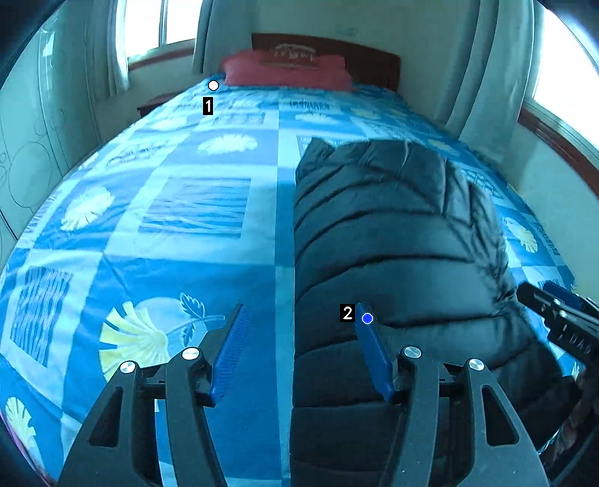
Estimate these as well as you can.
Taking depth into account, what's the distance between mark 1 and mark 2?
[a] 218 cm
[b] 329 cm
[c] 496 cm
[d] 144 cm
[d] 144 cm
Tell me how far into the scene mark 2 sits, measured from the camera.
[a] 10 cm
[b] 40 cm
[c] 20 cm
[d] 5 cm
[a] 10 cm
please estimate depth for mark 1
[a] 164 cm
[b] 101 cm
[b] 101 cm
